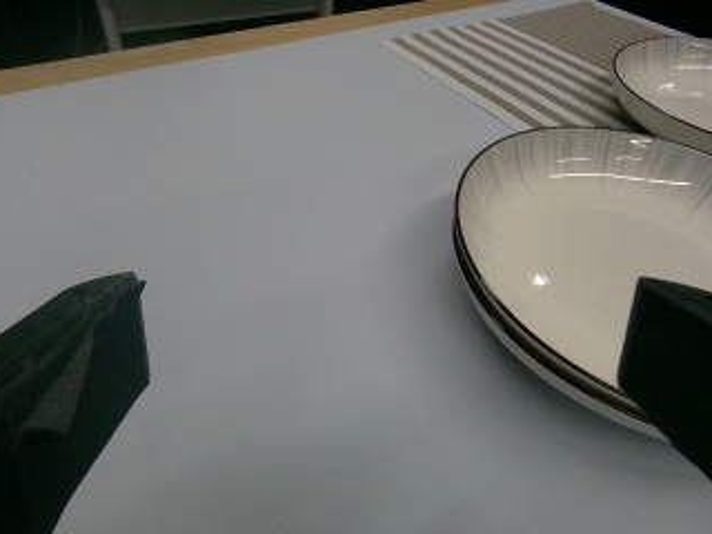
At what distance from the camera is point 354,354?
20.8 cm

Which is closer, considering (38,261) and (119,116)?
(38,261)

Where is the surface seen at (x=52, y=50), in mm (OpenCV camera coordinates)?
(-930, -664, 1424)

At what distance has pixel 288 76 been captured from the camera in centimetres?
38.6

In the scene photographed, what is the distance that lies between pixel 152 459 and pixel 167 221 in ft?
0.43

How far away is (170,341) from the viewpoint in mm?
201

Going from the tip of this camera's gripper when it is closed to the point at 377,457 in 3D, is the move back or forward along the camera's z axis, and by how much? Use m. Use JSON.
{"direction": "forward", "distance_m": 0.063}

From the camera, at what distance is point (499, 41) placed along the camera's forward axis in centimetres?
47.2

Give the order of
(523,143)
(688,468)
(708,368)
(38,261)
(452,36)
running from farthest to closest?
(452,36) > (523,143) > (38,261) > (688,468) > (708,368)

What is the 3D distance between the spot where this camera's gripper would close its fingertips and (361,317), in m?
0.11

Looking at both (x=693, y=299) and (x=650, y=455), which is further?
(x=650, y=455)

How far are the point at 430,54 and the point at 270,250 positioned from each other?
28.7cm

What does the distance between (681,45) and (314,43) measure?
31.4 centimetres

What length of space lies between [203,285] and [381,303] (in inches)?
3.33

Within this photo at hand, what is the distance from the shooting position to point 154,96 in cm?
34.7

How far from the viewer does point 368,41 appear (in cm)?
45.2

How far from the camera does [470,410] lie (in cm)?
19.5

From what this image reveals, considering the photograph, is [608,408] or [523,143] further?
[523,143]

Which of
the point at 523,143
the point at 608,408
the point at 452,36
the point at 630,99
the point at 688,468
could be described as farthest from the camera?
the point at 452,36

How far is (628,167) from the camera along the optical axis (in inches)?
10.88

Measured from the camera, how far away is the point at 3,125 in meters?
0.30

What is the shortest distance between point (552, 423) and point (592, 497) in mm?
28

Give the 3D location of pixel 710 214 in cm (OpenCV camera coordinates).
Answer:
(18.7, -2.8, 26.2)

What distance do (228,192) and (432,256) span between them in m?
0.12

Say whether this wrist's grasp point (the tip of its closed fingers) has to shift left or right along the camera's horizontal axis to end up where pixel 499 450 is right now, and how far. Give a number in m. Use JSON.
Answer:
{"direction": "right", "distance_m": 0.050}

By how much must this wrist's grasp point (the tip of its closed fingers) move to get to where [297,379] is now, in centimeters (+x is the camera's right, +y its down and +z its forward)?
(-2.9, 3.8, 8.3)

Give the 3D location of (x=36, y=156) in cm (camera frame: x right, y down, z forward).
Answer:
(-19.4, -6.7, 28.3)
